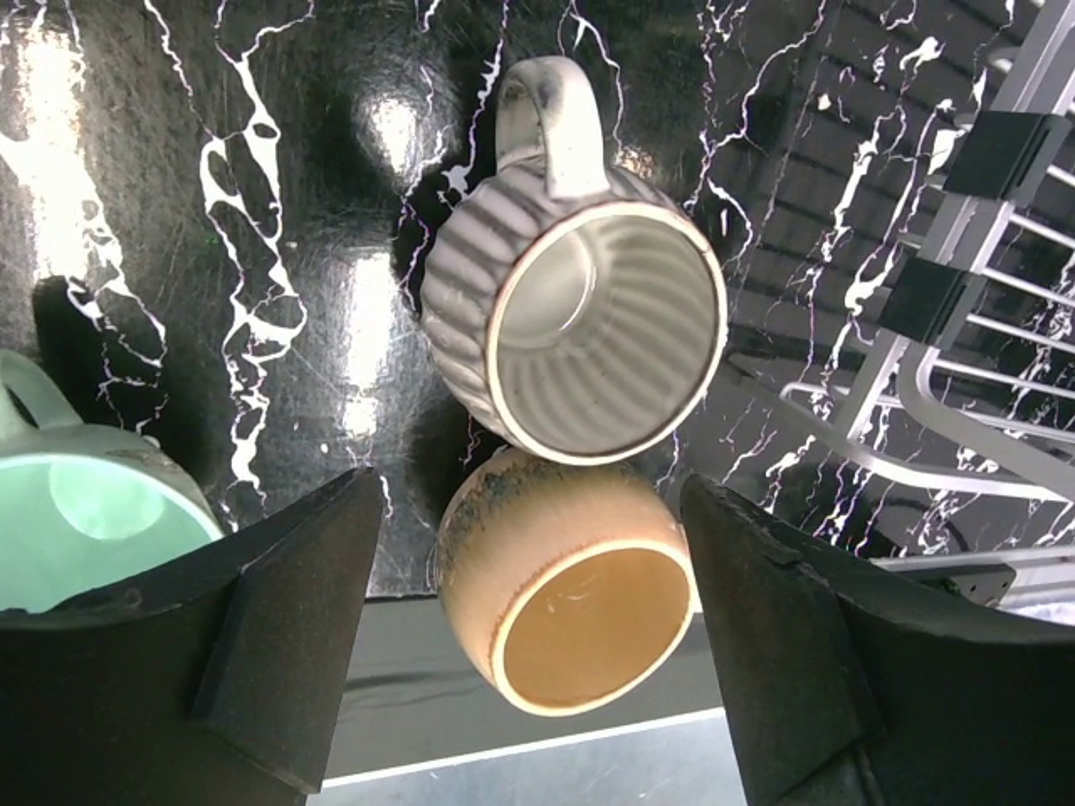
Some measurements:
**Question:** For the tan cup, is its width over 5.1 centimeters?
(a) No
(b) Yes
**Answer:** b

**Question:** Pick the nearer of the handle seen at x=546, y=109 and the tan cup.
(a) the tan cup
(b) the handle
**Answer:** b

